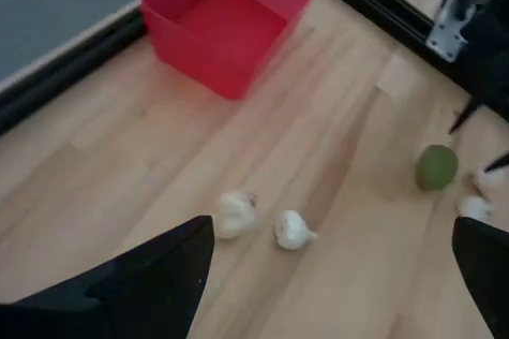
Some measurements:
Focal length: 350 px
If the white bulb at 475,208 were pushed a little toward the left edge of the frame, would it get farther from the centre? no
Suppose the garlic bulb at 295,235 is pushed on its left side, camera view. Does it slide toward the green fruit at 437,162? yes
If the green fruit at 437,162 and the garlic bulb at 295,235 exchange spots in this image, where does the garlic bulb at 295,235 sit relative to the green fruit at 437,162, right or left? right
